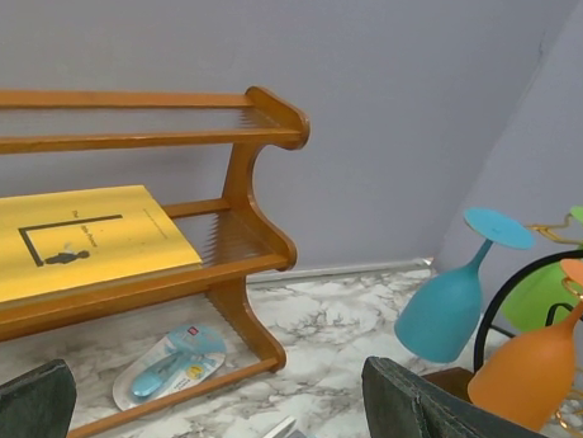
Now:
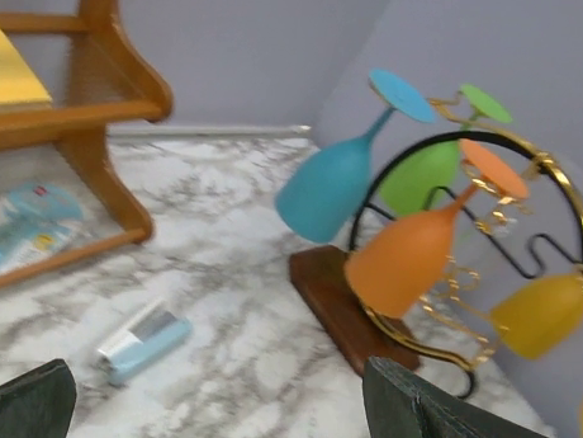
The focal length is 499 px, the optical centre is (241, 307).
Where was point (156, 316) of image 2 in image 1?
[288, 435]
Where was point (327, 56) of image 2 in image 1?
[440, 196]
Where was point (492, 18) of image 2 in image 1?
out of view
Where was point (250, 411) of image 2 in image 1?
out of view
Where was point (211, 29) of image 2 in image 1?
[329, 191]
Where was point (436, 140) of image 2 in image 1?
[547, 261]
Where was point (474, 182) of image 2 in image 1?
[580, 298]
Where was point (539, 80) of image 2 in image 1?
out of view
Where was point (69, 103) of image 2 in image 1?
[215, 263]
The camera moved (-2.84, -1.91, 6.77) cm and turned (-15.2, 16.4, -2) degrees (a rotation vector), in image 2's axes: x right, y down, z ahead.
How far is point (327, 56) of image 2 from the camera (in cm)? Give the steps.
Match in image 1: (440, 196)
Lens distortion: small
Corrected for the turn = (440, 196) rotated by (15.2, -16.4, 2) degrees = (304, 63)
Parallax in x = 304 − 327 = -23 px
Pixels from centre = 304 − 241 = 63 px
Depth = (focal length × move right − pixels from centre × move ahead) / parallax = (499 × (-2.84) − 63 × 6.77) / (-23) = (-1417.16 − 426.51) / (-23) = -1843.67 / (-23) = 80.2 cm
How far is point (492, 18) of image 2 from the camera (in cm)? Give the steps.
Match in image 1: out of view, so can't triangulate
Estimated depth ≈ 69.6 cm
